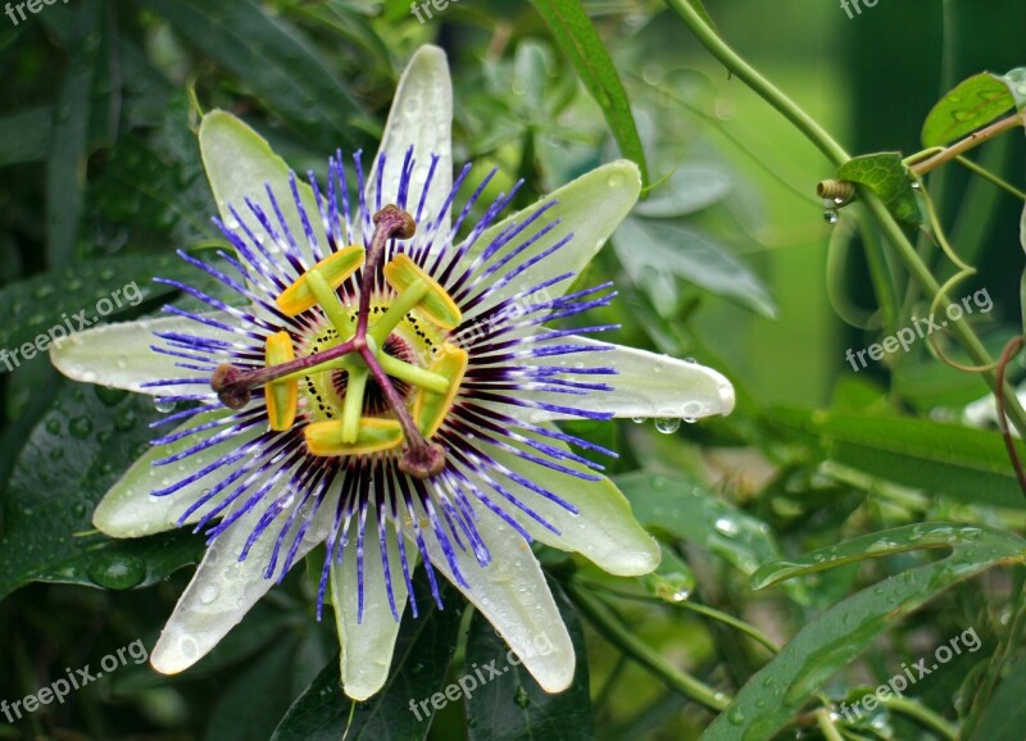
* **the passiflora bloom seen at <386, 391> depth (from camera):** 7.6 inches
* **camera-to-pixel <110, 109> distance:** 9.8 inches
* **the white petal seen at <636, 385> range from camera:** 8.0 inches
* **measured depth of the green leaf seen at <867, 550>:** 7.9 inches
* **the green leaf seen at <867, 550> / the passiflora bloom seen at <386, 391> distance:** 2.4 inches
